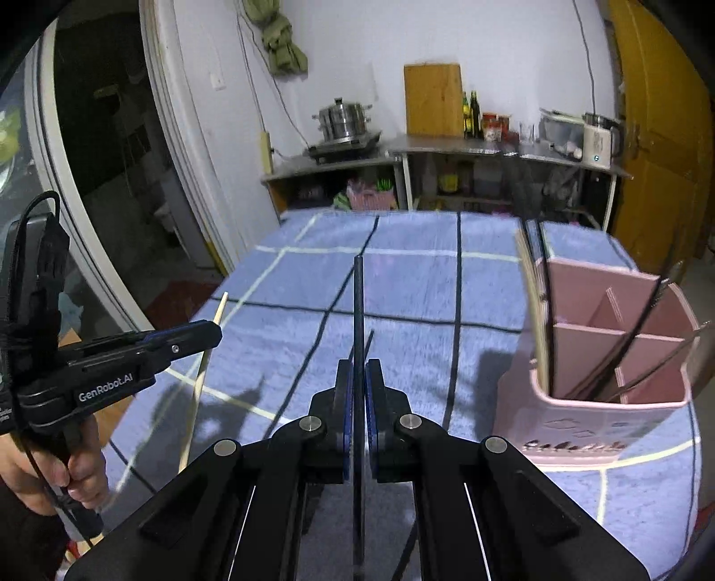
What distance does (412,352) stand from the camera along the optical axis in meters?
0.29

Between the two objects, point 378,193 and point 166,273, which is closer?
point 378,193

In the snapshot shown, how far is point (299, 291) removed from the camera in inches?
16.18

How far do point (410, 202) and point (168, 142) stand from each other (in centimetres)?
122.1

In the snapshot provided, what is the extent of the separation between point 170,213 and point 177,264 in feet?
1.75

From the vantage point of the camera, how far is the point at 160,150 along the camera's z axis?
6.337ft

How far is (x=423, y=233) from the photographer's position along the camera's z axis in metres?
0.47

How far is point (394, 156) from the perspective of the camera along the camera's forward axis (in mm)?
1056

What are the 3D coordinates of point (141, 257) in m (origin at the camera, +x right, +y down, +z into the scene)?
(-2.655, -0.538, 2.643)

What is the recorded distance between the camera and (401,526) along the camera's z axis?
0.16 meters

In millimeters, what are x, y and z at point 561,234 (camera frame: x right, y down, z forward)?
(383, -122, 394)

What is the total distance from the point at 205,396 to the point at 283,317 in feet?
0.50

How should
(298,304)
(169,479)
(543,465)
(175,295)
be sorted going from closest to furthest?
(543,465)
(169,479)
(298,304)
(175,295)

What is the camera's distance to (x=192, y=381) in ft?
1.01

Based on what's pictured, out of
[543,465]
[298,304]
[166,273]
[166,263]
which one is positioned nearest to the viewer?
[543,465]

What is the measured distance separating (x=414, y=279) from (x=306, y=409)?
0.23 metres

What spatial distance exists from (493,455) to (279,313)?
0.35 m

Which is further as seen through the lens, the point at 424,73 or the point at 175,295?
the point at 175,295

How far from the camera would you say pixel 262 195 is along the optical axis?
131.6cm

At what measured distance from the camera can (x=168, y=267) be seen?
2291 millimetres

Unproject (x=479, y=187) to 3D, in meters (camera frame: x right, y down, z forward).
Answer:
(0.671, -0.609, 1.283)

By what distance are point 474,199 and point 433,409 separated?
1.38m
